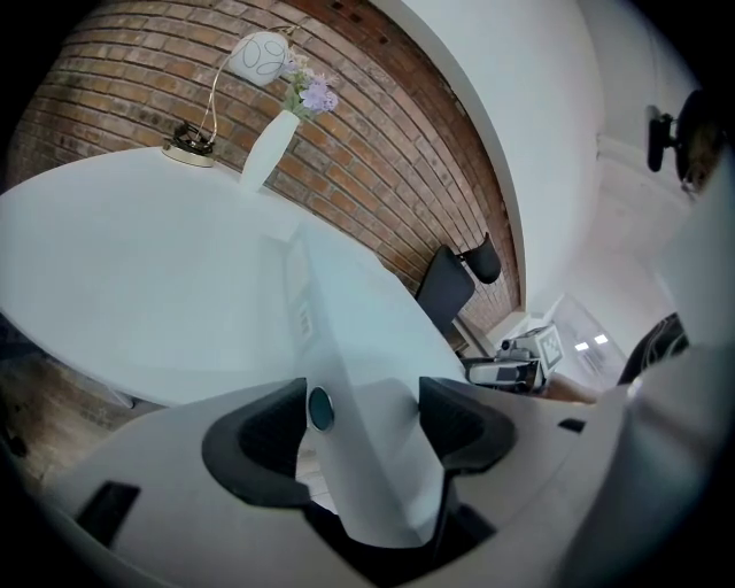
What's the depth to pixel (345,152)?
46.8cm
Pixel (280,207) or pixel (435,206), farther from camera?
pixel (435,206)
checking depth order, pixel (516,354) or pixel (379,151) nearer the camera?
pixel (516,354)
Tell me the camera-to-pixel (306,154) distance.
43.8cm
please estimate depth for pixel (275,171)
44.0cm
